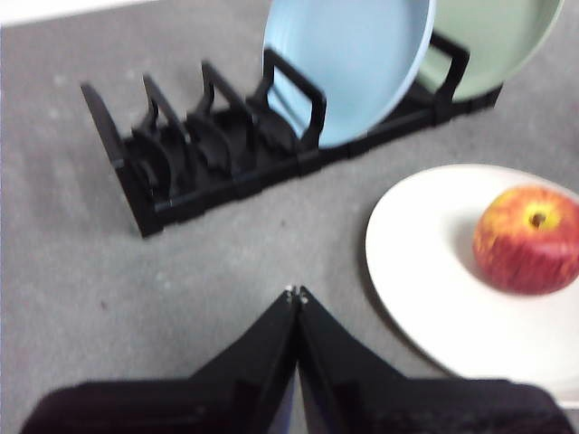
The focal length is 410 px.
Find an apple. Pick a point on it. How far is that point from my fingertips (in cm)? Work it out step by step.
Where the fingertips would meet: pixel (296, 300), depth ≈ 13.3 cm
Apple: pixel (527, 240), depth ≈ 26.4 cm
Ahead = object depth - fingertip depth = 26.4 - 13.3 = 13.1 cm
Right of the fingertips ≈ 14.8 cm
Down from the fingertips ≈ -1.3 cm
Total distance = √(ahead² + right² + down²) = √(13.1² + 14.8² + (-1.3)²) = 19.8 cm
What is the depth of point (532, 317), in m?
0.286
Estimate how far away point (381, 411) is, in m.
0.052
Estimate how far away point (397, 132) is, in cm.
42.6
